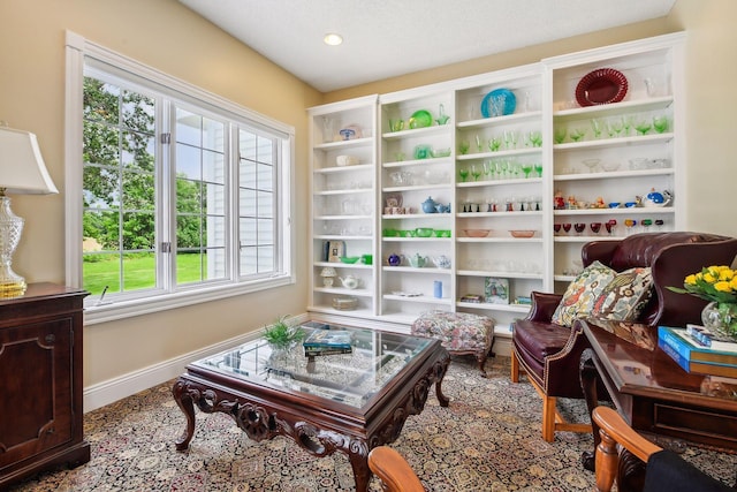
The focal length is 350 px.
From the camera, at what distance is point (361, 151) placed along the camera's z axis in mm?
4262

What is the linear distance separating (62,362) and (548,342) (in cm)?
254

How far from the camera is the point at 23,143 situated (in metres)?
1.62

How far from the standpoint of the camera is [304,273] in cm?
422

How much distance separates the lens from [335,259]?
4305 millimetres

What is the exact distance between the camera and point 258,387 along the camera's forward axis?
60.2 inches

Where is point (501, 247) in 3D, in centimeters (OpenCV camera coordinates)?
(137, 1, 356)

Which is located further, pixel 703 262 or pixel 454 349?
pixel 454 349

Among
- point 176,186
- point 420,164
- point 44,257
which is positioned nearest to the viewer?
point 44,257

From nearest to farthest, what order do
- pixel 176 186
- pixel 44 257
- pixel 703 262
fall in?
pixel 703 262 < pixel 44 257 < pixel 176 186

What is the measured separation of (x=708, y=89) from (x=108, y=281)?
427cm

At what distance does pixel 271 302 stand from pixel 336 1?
112 inches

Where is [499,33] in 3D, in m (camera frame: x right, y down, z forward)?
(1.19, -1.93, 3.14)

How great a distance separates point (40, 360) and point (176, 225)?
1.40m

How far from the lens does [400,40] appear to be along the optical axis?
322 cm

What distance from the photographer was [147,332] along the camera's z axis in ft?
8.37

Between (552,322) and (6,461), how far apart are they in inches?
120

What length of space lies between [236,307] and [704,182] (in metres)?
3.81

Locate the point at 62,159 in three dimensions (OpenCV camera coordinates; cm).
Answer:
(-185, -52, 209)

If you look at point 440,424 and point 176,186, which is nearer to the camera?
point 440,424

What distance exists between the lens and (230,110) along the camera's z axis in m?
3.17

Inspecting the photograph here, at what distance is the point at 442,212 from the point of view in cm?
367

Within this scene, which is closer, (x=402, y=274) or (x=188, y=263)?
(x=188, y=263)
